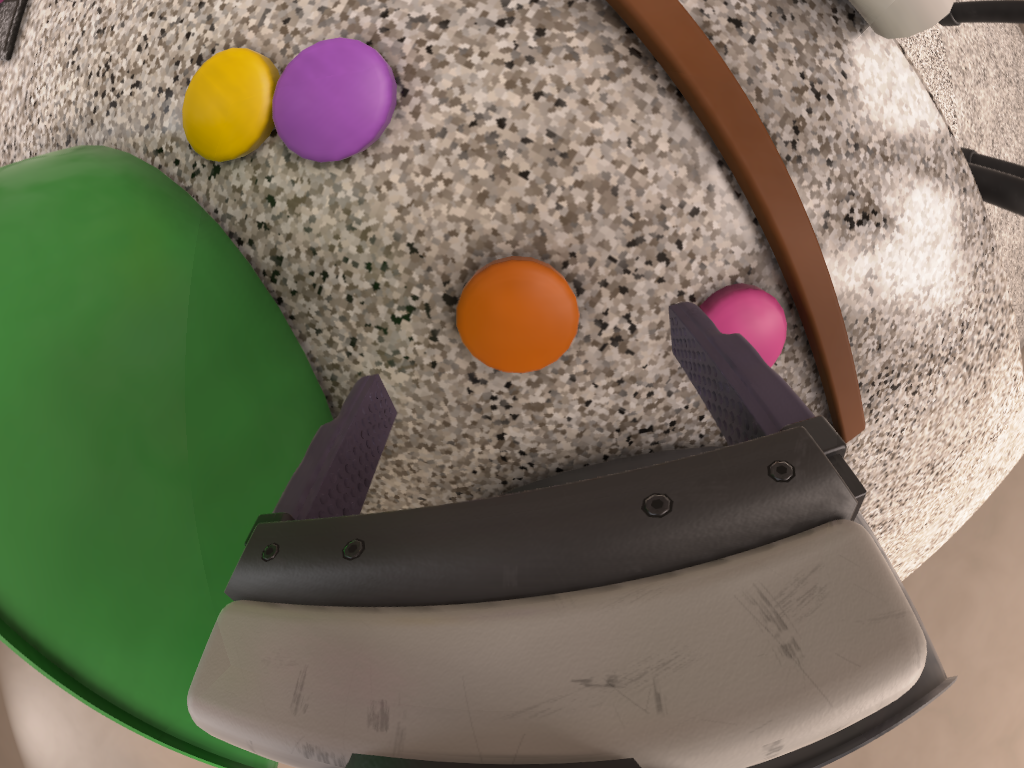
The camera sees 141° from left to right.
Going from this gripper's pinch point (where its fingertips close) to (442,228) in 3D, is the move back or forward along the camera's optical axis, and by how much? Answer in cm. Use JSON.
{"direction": "forward", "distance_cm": 4.9}

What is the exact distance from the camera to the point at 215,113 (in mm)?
146

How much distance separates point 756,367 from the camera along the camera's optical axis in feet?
0.314

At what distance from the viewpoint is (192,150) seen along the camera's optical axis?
0.548 feet

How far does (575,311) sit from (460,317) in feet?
0.196

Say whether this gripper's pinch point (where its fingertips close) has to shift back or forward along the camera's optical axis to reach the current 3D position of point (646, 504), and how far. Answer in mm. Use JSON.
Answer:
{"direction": "back", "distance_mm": 95}

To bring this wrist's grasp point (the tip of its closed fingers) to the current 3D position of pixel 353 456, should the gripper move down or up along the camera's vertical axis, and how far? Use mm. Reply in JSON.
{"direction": "down", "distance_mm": 31}

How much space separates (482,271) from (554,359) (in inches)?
2.43

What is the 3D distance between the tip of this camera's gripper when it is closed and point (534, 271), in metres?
0.067

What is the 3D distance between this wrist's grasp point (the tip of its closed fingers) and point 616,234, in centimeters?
9.9

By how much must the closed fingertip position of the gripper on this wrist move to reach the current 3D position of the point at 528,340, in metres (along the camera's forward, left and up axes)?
(0.066, -0.004, 0.015)

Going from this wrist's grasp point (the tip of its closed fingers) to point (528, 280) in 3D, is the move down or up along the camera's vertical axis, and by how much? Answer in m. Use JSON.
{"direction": "up", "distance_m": 0.043}

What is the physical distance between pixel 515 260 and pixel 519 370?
6.1 centimetres

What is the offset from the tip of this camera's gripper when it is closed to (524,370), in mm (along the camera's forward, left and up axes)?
(77, -3, -1)

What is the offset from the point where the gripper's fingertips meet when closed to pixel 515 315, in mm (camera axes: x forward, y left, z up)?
(58, 3, 27)

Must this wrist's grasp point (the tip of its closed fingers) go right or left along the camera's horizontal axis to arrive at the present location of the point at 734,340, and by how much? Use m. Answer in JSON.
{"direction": "right", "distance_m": 0.060}

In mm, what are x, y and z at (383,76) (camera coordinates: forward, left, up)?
(147, 59, 140)

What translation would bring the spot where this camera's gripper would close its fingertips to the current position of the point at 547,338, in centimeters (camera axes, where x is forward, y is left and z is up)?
(6.5, -1.4, 1.6)

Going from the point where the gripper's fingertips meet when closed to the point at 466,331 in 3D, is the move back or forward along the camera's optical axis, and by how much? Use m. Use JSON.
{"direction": "forward", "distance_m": 0.063}

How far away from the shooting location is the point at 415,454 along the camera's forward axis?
28.4 centimetres
